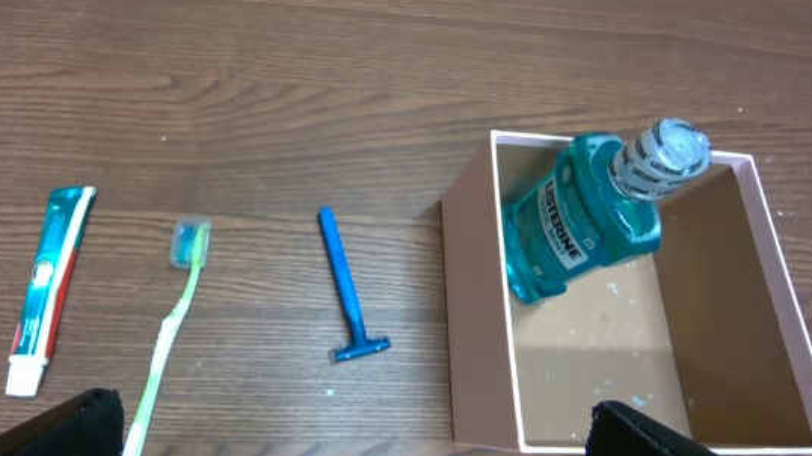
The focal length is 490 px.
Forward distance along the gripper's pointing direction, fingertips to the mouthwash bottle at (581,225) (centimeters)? Only counting the approach direction, the mouthwash bottle at (581,225) is forward of the fingertip plane by 17 cm.
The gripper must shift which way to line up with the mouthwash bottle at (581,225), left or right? Relative to the gripper, the mouthwash bottle at (581,225) is on the right.
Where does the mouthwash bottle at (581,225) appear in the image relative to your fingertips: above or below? The mouthwash bottle at (581,225) appears above the fingertips in the image.
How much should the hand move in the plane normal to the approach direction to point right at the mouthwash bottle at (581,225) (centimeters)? Aligning the claw with the mouthwash bottle at (581,225) in the gripper's own frame takes 12 cm to the right and 4 cm down.
